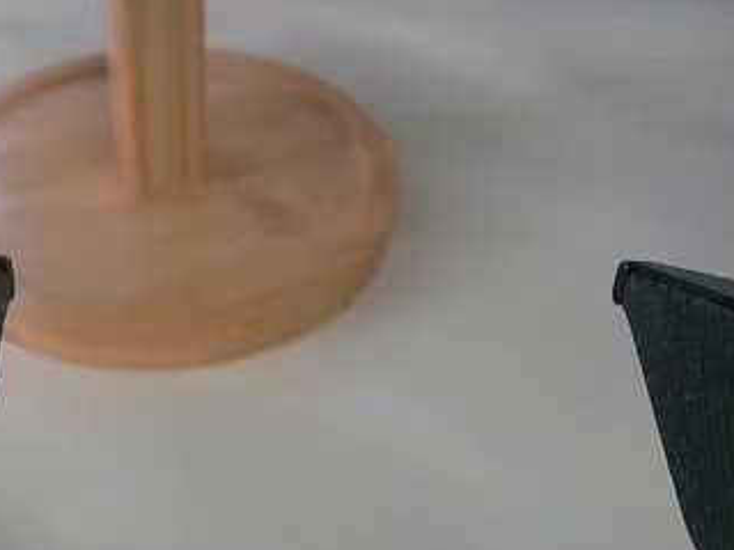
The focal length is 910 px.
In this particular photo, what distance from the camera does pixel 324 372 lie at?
214mm

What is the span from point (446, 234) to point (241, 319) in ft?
0.226

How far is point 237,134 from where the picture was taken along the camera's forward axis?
0.259 m

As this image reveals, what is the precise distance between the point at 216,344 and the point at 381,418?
0.041 m

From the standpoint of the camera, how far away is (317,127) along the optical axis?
10.47 inches

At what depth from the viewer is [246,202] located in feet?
0.783

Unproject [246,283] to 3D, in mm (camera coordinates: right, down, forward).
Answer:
(-29, 2, 219)

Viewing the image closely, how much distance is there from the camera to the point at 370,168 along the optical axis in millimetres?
255

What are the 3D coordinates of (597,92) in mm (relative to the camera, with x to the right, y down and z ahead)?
(76, -62, 312)

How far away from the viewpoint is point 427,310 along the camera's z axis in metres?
0.232

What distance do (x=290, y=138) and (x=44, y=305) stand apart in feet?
0.291

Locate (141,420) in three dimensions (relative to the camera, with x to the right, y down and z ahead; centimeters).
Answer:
(-5.0, 3.2, 19.8)

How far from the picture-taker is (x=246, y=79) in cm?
28.0

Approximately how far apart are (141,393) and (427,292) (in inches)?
3.07

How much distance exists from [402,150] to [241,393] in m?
0.105

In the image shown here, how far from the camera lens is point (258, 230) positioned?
0.232 metres

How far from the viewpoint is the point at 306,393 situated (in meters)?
0.209
